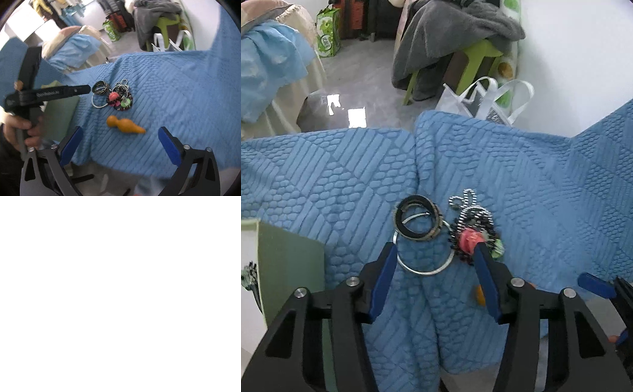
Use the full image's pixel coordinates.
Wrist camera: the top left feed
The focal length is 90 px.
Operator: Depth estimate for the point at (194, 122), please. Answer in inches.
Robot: 5.7 inches
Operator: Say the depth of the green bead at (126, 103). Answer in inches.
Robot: 8.4 inches
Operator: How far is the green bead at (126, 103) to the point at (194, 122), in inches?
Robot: 6.5 inches
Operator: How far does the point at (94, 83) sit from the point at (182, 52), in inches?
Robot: 12.7 inches
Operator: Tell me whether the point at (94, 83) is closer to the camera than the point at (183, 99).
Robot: no
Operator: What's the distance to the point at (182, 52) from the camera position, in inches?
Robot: 8.6 inches
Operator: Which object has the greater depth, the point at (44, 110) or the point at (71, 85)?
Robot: the point at (71, 85)
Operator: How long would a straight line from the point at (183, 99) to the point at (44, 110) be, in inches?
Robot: 14.1 inches
